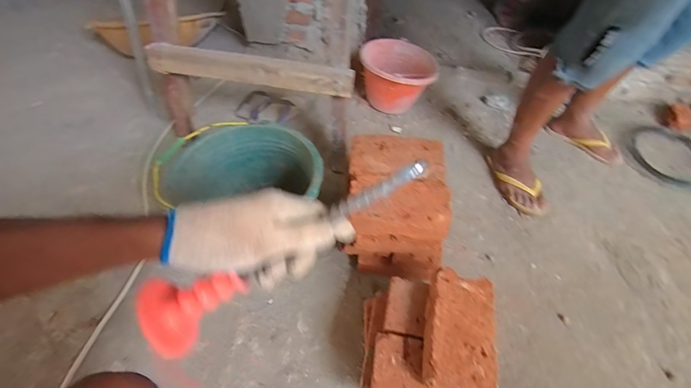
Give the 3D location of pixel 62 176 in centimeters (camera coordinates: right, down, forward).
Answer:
(-76.4, -4.8, 91.0)

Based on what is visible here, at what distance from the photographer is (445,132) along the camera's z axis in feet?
3.490

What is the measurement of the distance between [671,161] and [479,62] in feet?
2.218

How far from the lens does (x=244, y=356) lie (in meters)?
0.660

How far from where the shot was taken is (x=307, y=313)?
28.25 inches

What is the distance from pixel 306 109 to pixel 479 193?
599 millimetres

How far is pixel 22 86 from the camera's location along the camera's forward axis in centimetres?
112.4

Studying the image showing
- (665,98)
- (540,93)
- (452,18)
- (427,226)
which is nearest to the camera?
(427,226)

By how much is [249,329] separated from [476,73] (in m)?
1.118

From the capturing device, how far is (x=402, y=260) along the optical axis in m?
0.722

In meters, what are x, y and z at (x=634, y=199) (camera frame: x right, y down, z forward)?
(0.825, 0.018, 0.907)

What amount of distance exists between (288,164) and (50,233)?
1.834 feet

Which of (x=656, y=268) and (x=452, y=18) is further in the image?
(x=452, y=18)

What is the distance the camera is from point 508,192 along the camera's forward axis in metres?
0.899

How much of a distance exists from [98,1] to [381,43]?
104.8 cm

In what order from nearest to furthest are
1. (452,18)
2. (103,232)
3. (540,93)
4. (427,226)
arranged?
(103,232), (427,226), (540,93), (452,18)

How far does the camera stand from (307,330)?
0.698 m

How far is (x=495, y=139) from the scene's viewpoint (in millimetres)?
1047

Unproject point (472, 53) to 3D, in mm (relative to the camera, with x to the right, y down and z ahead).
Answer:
(498, -548, 1270)

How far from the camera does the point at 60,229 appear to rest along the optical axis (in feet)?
0.826

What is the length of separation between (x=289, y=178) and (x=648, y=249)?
0.930 m

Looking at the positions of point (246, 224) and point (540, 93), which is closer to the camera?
point (246, 224)

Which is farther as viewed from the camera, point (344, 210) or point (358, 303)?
point (358, 303)
